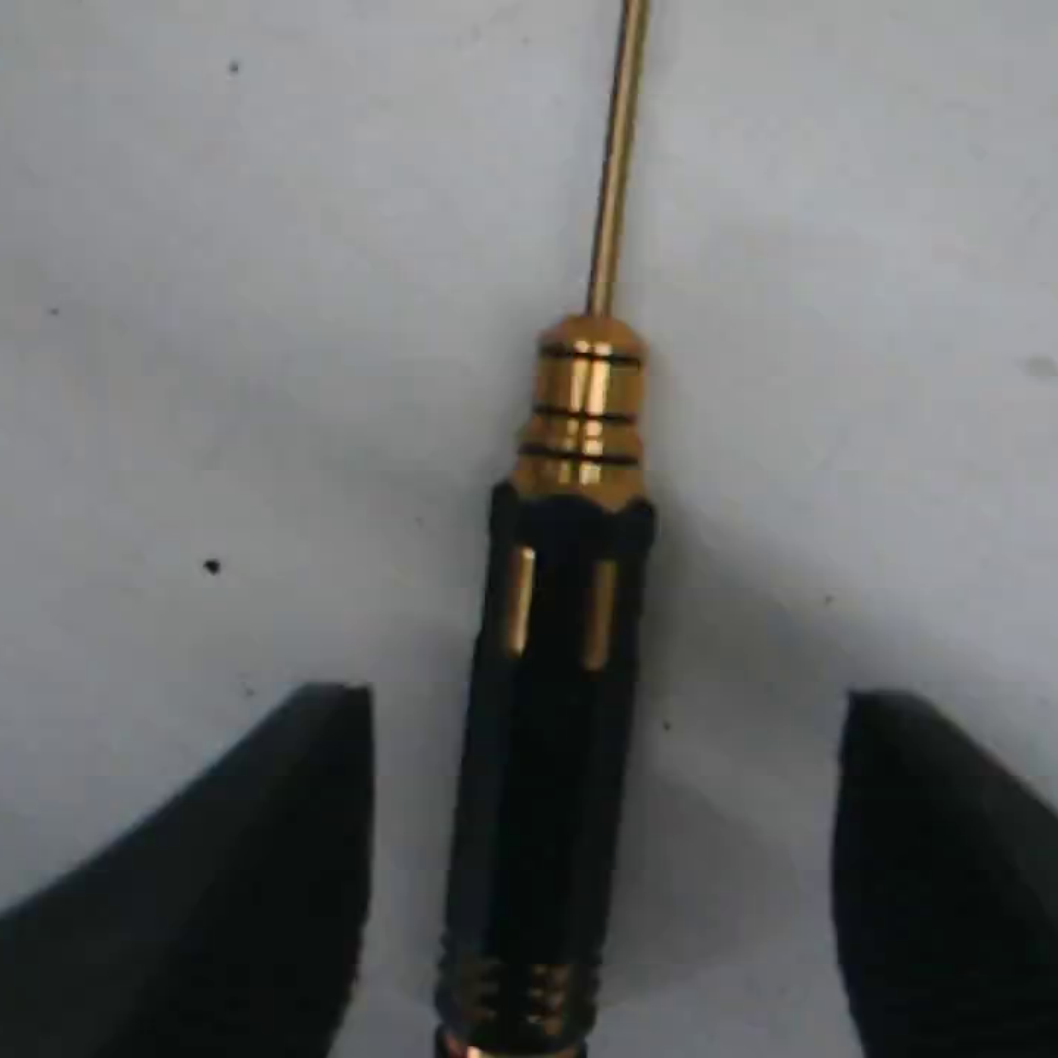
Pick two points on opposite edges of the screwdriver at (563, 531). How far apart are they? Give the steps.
True size ≈ 1.8 cm
Opposite edges: (488, 522), (653, 542)
Size in the image = √((653 − 488)² + (542 − 522)²) = 166 px
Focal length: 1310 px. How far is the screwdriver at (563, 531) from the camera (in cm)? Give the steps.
Distance = focal length × true size ÷ size in the image = 1310 × 1.8 ÷ 166 = 14.2 cm
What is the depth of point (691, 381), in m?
0.154
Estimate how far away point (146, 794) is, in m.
0.162
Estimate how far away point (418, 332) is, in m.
0.155
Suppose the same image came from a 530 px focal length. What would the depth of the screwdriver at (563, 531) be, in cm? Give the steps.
Distance = focal length × true size ÷ size in the image = 530 × 1.8 ÷ 166 = 5.7 cm
